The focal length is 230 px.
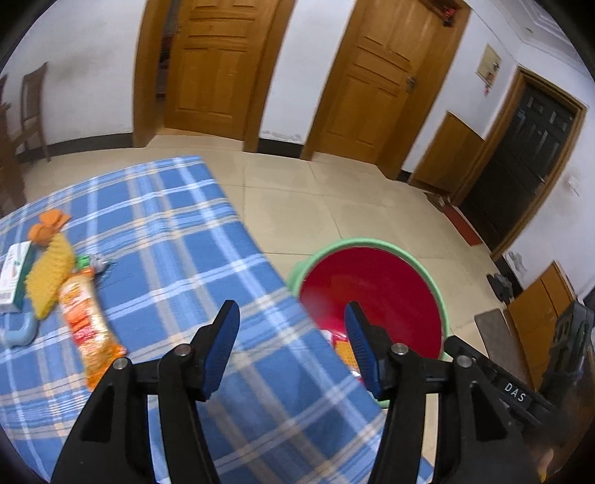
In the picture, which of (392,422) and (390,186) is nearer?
(392,422)

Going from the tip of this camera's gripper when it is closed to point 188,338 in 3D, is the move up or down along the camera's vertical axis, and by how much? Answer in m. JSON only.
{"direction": "down", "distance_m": 0.040}

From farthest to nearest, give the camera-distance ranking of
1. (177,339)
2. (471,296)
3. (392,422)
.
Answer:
(471,296) → (177,339) → (392,422)

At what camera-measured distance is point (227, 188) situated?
1243 millimetres

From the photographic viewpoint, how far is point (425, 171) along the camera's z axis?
6.493 ft

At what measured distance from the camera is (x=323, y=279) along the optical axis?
14.40 inches

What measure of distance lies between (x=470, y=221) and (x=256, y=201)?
2.401 metres

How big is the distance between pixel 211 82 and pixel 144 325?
1884 mm

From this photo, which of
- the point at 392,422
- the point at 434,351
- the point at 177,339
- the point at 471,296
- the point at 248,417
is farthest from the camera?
the point at 471,296

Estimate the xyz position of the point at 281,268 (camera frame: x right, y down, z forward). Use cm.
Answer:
(-5.7, 9.2, 96.2)

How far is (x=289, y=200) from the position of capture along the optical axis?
1.310 meters

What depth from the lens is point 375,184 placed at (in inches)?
71.29

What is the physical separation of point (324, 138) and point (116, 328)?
2022 millimetres

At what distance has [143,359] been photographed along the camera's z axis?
0.136m

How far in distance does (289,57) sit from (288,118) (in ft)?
1.516

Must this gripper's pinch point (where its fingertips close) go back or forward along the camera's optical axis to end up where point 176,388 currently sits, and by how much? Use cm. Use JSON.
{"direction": "back", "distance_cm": 7.7}

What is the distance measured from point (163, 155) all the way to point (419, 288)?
166.2 centimetres

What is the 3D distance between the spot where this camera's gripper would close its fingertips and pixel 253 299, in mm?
84

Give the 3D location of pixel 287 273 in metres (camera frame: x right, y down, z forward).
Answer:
(-0.032, 0.112, 0.953)

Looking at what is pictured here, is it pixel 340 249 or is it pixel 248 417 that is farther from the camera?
pixel 340 249

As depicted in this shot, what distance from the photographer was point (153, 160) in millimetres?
1265

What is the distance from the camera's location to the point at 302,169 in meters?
1.614

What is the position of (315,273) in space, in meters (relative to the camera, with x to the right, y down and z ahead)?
(0.030, 0.039, 0.331)

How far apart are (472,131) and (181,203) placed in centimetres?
260.4

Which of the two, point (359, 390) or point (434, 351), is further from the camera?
point (434, 351)

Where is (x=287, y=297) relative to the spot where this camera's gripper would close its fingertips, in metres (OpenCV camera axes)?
(-0.007, 0.014, 0.084)

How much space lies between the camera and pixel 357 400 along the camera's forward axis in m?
0.157
